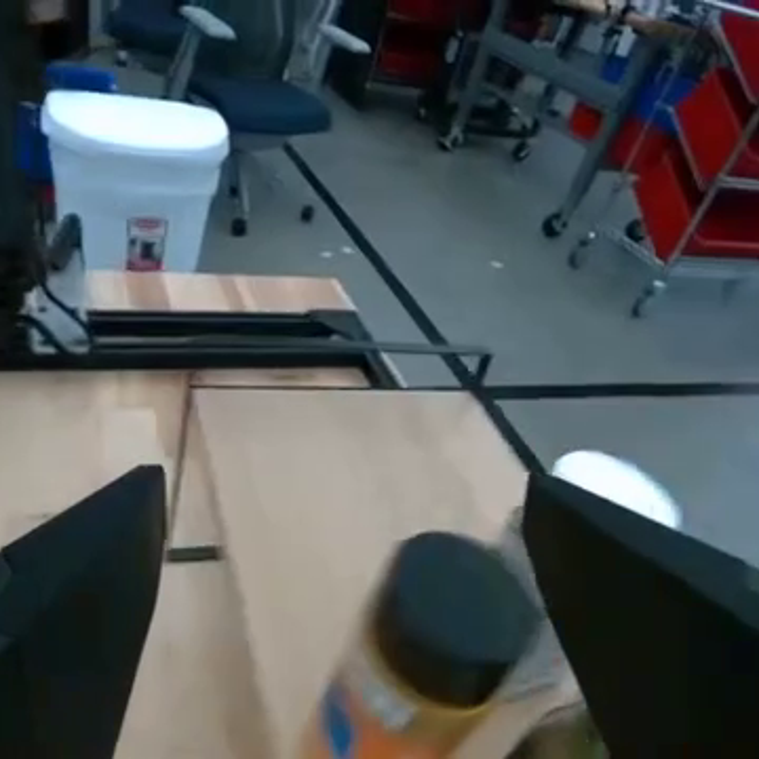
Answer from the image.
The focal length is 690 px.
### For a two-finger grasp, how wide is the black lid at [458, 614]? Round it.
The true width of the black lid at [458, 614] is 0.04 m.

